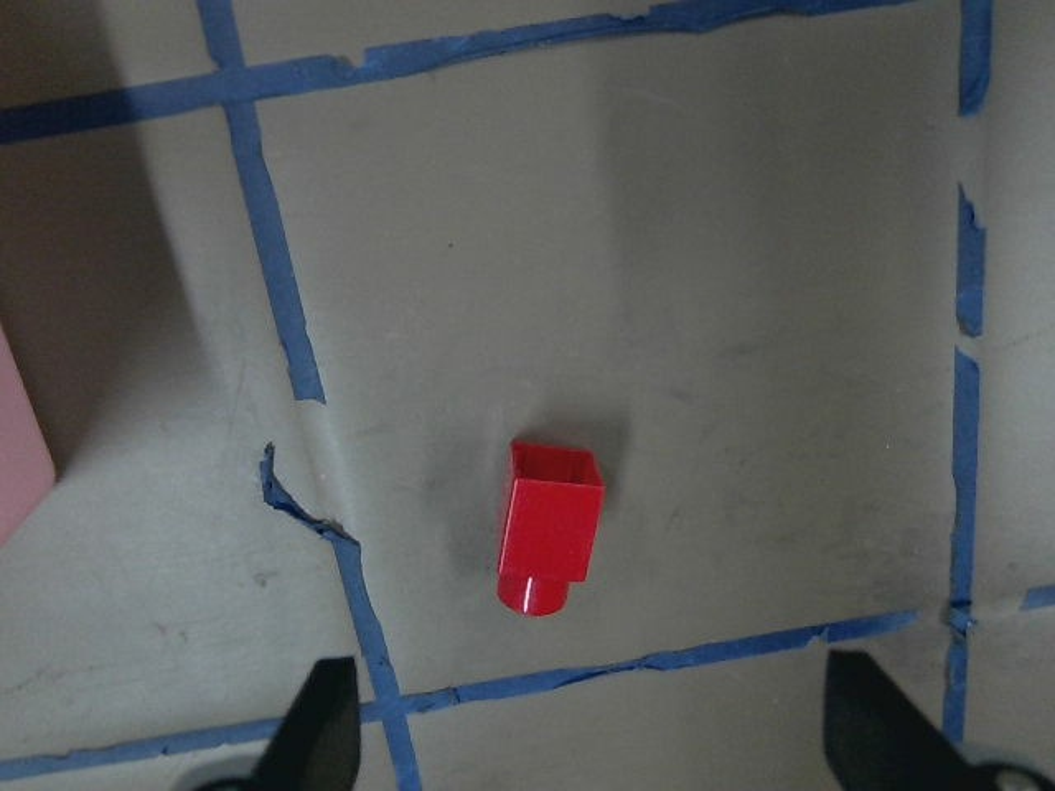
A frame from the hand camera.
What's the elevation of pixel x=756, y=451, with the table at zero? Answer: Around 0 mm.
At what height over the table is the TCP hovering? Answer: Around 127 mm.
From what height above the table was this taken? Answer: Around 259 mm.
